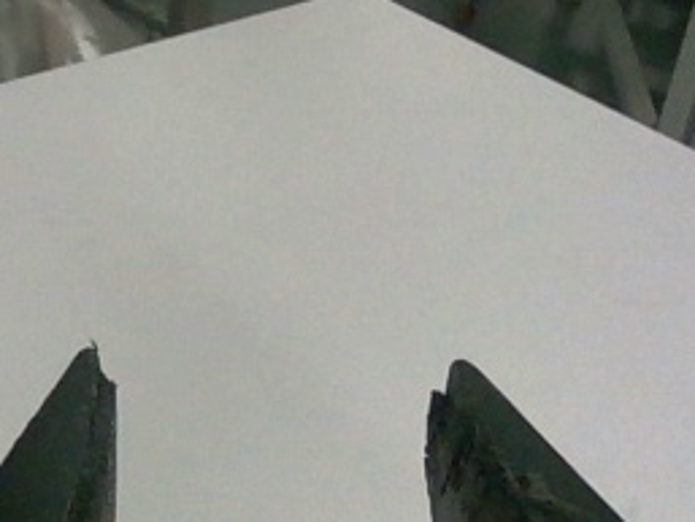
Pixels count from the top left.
(1) depth of pixel (x=220, y=269)
Don't use digits.
Solution: twenty-two inches
(2) Let me know whether pixel (x=436, y=296) is farther from the camera than 51 inches. Write 1 for yes and 0 for no.
Solution: 0
(3) is the camera less than 47 inches away from pixel (x=217, y=306)
Write 1 for yes and 0 for no.
Solution: 1
(4) Which one is closer to the lens, pixel (x=693, y=63) or pixel (x=204, y=334), in this image?
Solution: pixel (x=204, y=334)
(5) How far into the scene is pixel (x=680, y=480), counting from the camera? Don't use digits.
Solution: nineteen inches
(6) Distance from camera to pixel (x=204, y=298): does it exceed 10 inches? Write 1 for yes and 0 for no.
Solution: 1
(7) How much distance lies between pixel (x=204, y=334) and pixel (x=220, y=269), point to point? Don't use digits.
Solution: two inches
